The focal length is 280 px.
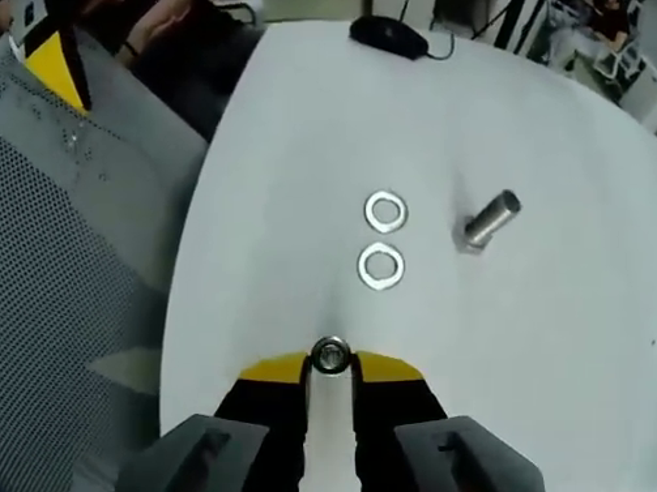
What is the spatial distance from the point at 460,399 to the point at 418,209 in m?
0.159

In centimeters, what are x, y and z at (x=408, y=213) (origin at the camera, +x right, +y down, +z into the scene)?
(6.5, -2.6, 21.8)

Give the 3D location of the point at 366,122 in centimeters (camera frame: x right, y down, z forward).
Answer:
(3.8, -12.2, 25.1)

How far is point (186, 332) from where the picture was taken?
19.0 centimetres

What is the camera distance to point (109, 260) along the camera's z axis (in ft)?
0.582

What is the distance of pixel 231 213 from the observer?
0.222 meters

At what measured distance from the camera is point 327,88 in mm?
269

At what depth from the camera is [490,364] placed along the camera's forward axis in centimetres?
17.7

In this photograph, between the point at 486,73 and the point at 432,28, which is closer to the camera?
the point at 486,73

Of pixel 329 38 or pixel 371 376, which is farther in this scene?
pixel 329 38

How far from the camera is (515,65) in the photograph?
299 millimetres

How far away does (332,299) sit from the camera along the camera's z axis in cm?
19.8

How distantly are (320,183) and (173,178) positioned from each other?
0.140m

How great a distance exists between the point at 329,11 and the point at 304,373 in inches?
92.95

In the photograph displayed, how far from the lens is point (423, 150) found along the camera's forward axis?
0.239 meters

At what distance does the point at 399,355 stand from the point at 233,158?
0.726ft

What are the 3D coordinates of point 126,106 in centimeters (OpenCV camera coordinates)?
(-16.9, -11.4, 16.2)

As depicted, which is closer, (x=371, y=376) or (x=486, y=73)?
(x=371, y=376)

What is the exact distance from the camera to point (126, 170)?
7.17 inches

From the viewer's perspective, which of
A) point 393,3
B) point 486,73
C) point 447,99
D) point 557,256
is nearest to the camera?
point 557,256

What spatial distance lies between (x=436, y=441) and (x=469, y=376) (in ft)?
0.524

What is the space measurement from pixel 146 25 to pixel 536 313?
2.966 ft

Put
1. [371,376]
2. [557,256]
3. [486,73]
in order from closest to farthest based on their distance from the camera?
[371,376], [557,256], [486,73]
